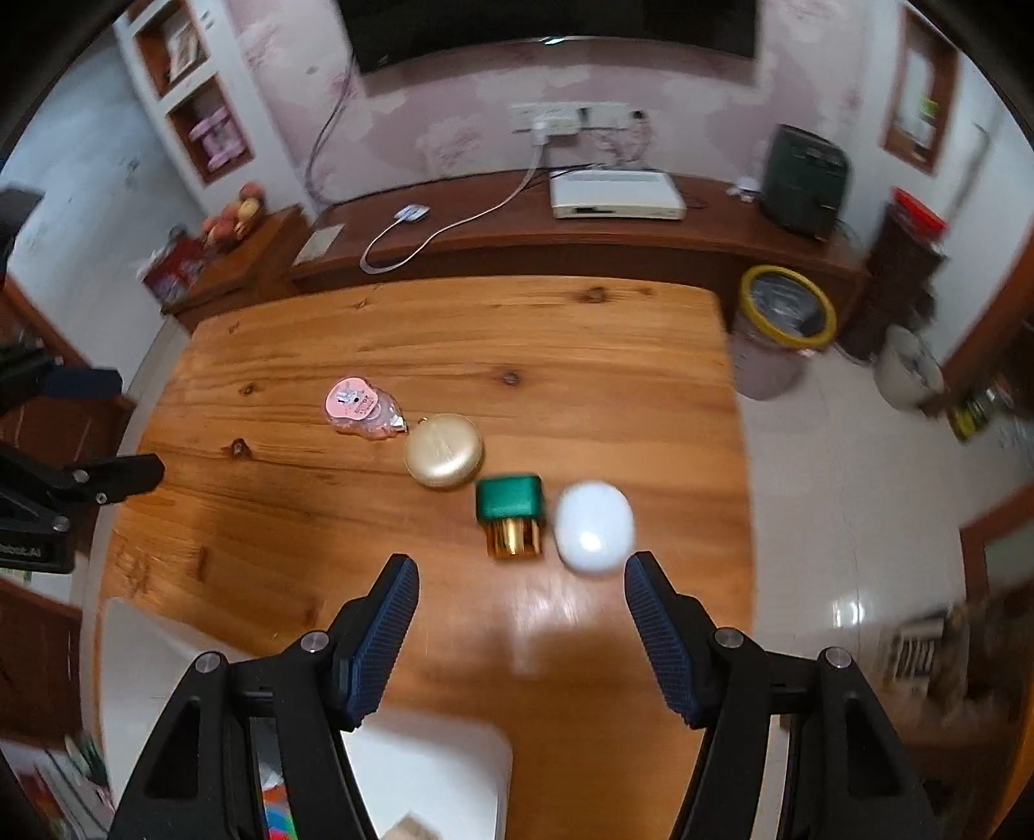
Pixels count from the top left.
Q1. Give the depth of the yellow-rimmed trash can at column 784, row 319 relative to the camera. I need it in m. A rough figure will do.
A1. Estimated at 0.78m.

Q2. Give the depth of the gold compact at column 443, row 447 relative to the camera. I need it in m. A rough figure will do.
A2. Estimated at 0.25m.

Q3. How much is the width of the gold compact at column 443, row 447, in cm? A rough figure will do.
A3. 5cm wide.

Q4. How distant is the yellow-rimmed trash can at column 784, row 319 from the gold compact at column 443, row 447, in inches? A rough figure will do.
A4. Straight line: 37in.

